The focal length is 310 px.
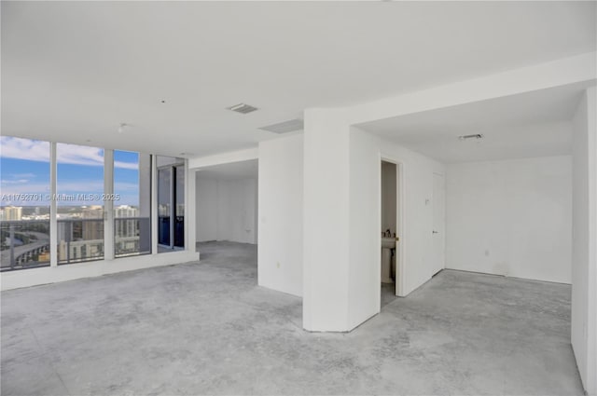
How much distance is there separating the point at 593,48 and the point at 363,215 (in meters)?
2.37

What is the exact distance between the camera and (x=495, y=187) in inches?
247

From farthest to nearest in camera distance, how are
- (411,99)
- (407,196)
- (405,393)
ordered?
(407,196), (411,99), (405,393)

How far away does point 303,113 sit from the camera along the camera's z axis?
12.1 feet

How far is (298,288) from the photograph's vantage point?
15.8ft

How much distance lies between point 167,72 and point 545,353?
428 cm

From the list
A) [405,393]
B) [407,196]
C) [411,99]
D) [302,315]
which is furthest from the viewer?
[407,196]

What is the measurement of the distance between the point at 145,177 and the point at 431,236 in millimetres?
6231

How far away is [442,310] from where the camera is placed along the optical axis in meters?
4.12

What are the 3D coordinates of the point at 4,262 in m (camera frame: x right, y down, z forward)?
(-4.98, 1.09, 5.23)

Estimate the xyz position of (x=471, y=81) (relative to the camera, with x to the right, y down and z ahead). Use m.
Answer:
(1.49, -1.01, 2.67)

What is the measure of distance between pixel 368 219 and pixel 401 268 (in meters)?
1.45

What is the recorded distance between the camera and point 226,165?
6.98 m

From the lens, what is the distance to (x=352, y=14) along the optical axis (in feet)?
5.84

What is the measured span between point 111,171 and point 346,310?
556cm

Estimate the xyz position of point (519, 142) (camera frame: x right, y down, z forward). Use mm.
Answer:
(3257, -826, 4562)

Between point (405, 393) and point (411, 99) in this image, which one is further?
point (411, 99)

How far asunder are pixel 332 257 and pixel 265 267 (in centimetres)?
212

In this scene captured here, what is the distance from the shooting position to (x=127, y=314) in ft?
13.0

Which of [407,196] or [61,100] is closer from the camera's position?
[61,100]

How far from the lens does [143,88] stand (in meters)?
2.93

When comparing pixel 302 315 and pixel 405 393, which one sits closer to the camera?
pixel 405 393

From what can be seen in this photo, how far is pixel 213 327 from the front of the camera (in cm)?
354
